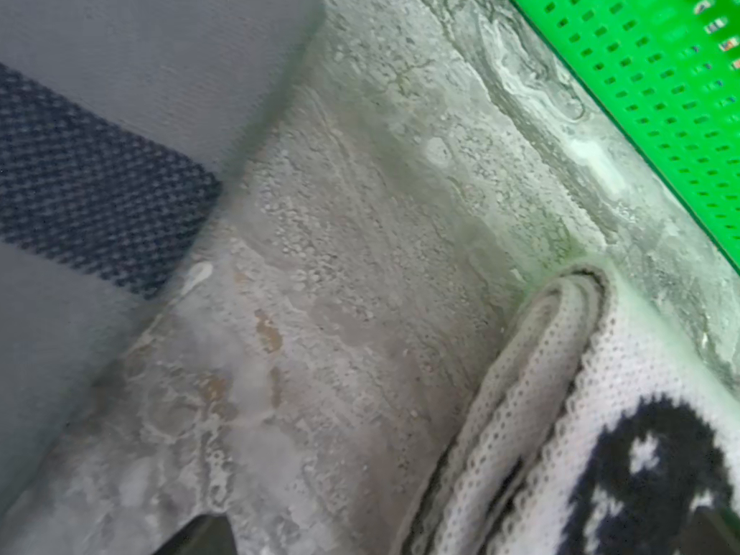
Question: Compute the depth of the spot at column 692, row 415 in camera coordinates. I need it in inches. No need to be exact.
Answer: I'd estimate 5in.

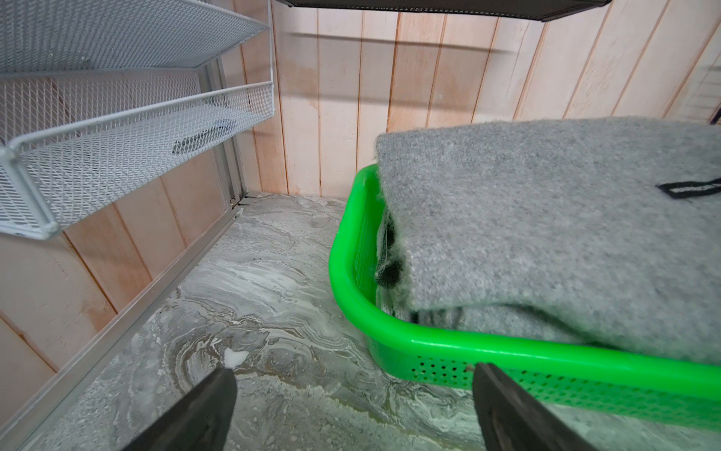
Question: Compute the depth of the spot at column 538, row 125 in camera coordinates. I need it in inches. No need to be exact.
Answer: I'd estimate 10in.

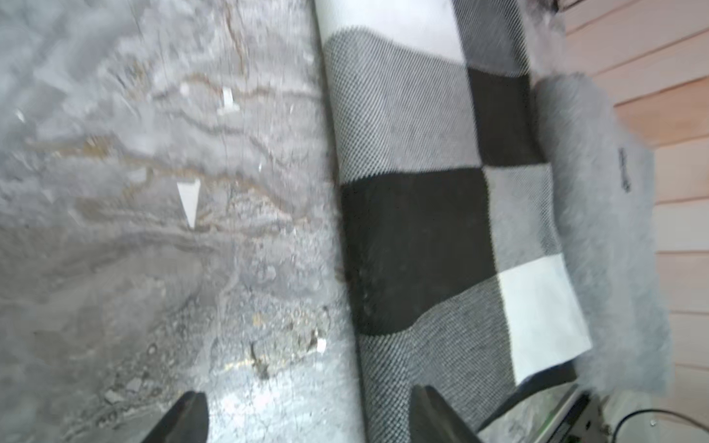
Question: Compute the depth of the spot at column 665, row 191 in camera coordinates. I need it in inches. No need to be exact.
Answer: I'd estimate 20in.

